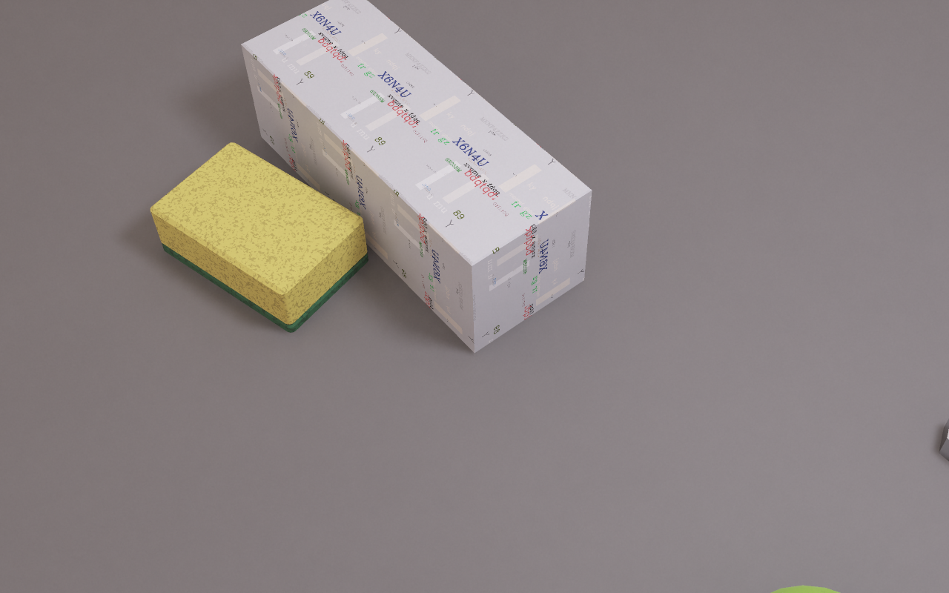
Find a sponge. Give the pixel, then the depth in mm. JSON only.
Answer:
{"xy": [261, 236], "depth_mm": 605}

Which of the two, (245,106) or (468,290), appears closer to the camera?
(468,290)

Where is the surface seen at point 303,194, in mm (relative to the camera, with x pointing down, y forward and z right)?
(-52, 622, -88)

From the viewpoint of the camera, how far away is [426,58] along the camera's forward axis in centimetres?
63.0

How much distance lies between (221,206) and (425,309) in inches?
4.61

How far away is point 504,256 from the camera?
559 mm

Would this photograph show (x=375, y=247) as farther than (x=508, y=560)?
Yes

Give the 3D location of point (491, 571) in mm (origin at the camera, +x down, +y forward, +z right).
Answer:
(121, 529, 8)

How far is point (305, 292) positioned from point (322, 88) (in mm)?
106

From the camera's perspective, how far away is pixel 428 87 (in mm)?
617

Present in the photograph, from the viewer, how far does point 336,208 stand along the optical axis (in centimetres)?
61.5

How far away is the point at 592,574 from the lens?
1.732 feet

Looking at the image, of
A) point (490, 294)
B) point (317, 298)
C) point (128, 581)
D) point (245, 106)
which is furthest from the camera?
point (245, 106)

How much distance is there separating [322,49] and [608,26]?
0.202 metres

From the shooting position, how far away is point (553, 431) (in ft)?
1.878

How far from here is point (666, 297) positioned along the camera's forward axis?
620 mm

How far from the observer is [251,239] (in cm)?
60.3

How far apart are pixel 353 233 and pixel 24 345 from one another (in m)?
0.175
